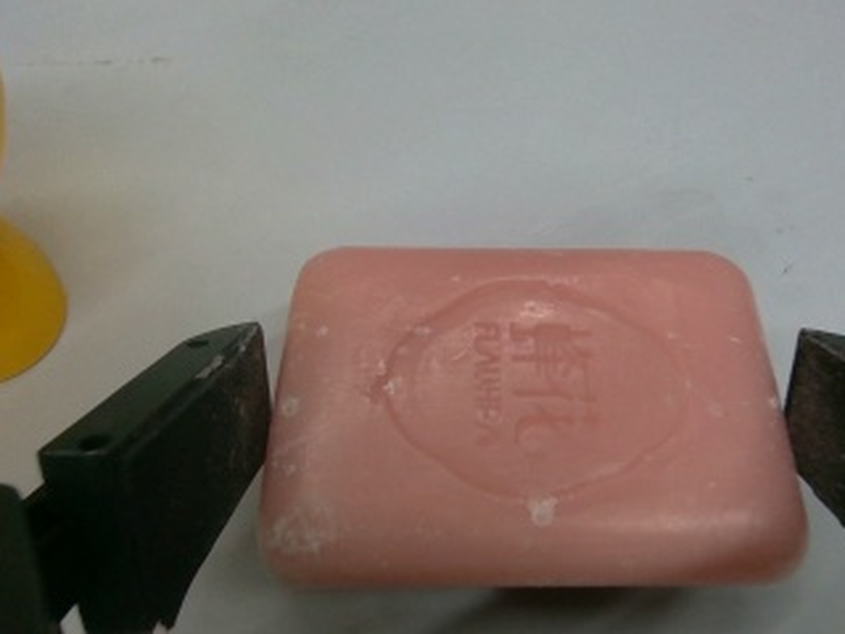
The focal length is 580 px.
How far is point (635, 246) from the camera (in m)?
0.132
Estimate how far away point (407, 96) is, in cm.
15.1
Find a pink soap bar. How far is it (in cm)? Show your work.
Location: (526, 439)
Edges: (275, 417), (780, 417)
Size in the image = 780 - 275 = 505 px
Actual size ≈ 6.8 cm
Distance from the camera = focal length · actual size / size in the image = 580 · 6.8 / 505 = 7.8 cm
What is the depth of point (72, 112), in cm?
14.5
